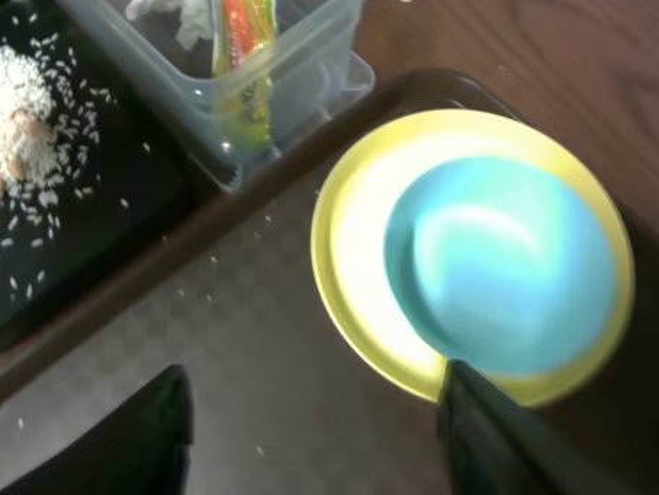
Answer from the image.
Direction to move the gripper sideways, away from the light blue bowl at pixel (497, 254): left.
the on-screen vertical direction for getting the light blue bowl at pixel (497, 254) to the yellow plate at pixel (430, 138) is up
From the jaws, the yellow plate at pixel (430, 138) is off to the right as seen in the photo.
